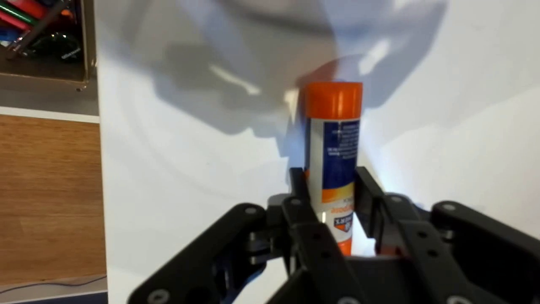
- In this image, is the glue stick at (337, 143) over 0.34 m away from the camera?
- No
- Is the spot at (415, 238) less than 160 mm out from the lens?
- Yes
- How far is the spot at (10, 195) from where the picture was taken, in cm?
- That's 99.8 cm.
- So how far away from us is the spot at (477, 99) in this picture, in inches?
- Estimated at 7.7 in.
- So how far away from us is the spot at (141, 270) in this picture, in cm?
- 23.0 cm.
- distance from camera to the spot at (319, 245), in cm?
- I'd estimate 9.3 cm.
